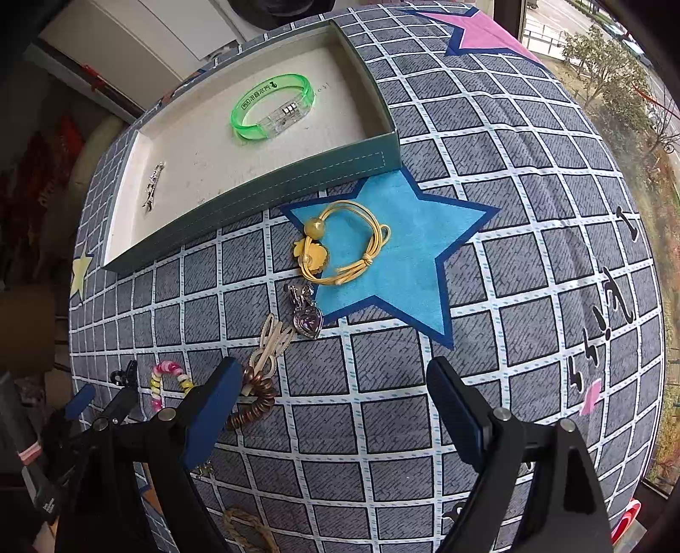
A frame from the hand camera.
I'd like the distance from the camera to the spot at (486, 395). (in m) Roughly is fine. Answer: Maybe 0.12 m.
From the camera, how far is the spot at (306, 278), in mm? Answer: I'd estimate 145 mm.
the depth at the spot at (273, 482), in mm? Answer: 143 mm.
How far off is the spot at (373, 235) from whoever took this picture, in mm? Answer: About 143 mm.
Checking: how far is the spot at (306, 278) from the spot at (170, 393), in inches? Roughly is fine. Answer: Around 6 in.
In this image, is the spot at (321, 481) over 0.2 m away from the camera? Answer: No.
